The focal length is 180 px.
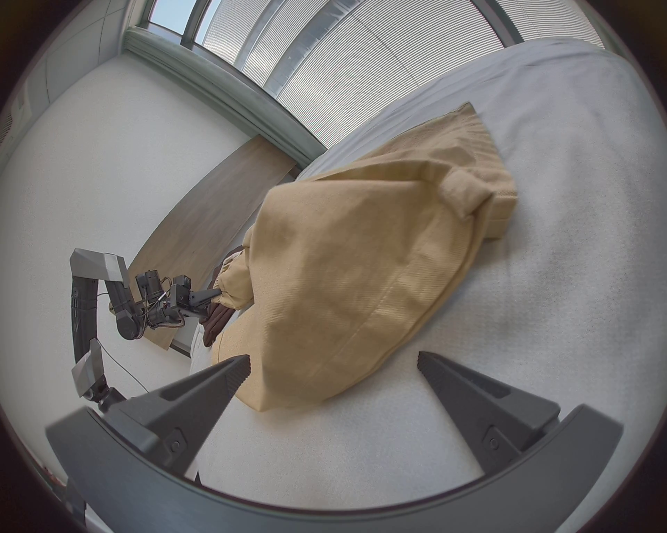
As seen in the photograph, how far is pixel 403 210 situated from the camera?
0.253 feet

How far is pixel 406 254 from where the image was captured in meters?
0.08

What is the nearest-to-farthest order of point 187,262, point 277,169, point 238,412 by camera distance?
point 238,412
point 187,262
point 277,169

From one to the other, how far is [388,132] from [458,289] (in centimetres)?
40.0

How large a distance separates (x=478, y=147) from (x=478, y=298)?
4.57 inches

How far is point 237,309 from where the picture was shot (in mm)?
316

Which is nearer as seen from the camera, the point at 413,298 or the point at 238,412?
the point at 413,298

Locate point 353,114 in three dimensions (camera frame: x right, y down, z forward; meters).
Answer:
(0.132, -0.998, 0.949)

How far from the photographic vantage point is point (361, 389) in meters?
0.09

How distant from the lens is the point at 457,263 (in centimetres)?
6.9

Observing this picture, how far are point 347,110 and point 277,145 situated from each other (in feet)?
1.89

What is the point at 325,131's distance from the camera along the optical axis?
1.11 meters

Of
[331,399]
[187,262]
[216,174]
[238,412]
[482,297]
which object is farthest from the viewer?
[216,174]

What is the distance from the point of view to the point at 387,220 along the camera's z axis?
7.7cm

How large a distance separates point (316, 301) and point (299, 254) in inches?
0.87

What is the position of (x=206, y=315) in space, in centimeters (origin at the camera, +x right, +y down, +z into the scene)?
(-29.4, 11.2, 35.5)

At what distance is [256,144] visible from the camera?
3.635 ft

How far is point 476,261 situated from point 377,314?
0.203 ft

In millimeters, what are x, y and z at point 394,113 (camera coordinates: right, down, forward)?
(193, -480, 435)

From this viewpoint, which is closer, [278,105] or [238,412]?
[238,412]

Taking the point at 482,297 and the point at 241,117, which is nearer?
the point at 482,297

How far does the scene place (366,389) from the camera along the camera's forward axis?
86 mm
